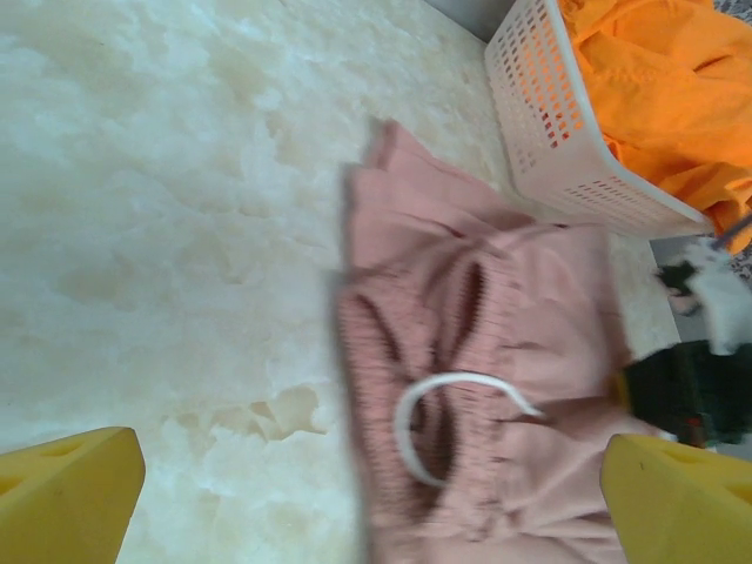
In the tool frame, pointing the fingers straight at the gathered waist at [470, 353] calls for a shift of 2.2 inches right and 3.0 inches down.
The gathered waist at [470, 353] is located 6.8 inches from the end effector's fingertips.
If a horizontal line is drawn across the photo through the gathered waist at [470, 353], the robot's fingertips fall below it.
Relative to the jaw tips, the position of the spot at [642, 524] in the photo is lower.
